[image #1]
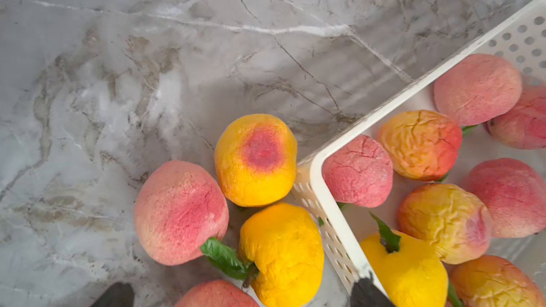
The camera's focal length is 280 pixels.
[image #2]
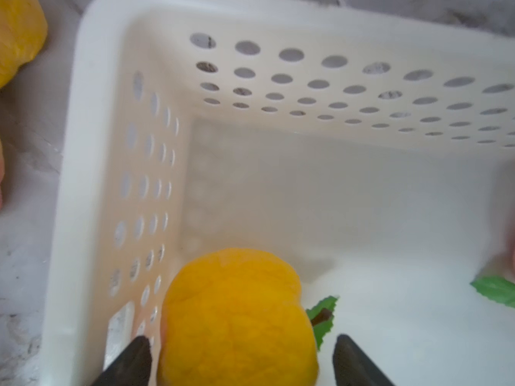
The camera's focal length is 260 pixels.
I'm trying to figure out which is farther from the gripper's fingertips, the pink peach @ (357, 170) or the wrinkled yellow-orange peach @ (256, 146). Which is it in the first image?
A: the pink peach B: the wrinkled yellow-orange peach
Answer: A
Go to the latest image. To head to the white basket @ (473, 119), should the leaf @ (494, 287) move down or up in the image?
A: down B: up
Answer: B
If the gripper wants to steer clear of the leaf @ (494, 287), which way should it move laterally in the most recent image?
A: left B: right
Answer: A
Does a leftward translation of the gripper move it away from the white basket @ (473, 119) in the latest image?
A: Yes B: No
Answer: A
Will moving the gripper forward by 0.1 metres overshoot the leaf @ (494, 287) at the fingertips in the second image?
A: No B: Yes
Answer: B
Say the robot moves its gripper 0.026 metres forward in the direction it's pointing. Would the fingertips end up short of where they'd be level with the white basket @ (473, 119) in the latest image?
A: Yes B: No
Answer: A
